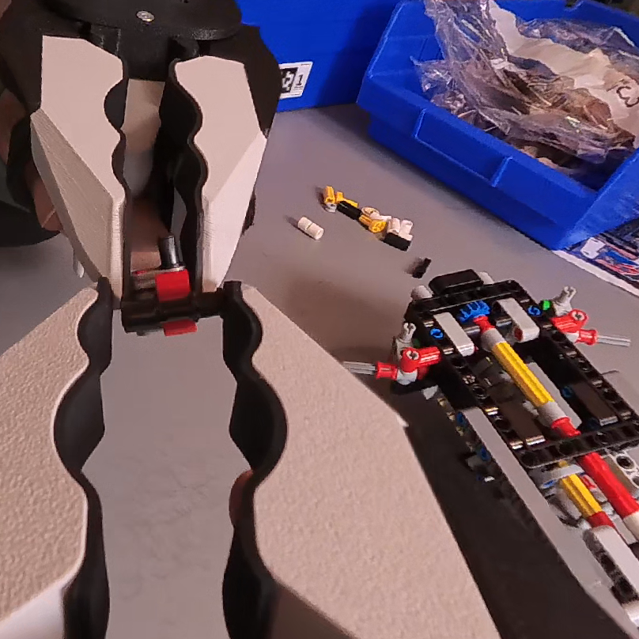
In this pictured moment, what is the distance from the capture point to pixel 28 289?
30.4cm

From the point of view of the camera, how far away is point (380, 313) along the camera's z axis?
0.383 meters

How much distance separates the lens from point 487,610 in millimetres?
72

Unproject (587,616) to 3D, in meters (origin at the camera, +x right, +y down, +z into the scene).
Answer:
(0.027, 0.032, 0.074)

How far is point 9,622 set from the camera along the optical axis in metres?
0.059

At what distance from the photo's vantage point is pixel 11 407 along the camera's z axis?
87mm

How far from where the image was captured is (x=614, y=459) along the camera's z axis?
272 mm

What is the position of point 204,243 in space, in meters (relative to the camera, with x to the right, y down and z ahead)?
(-0.030, -0.019, 0.157)

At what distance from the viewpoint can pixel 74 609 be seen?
0.064 meters

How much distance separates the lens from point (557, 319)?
1.022ft

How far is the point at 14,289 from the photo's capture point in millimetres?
301
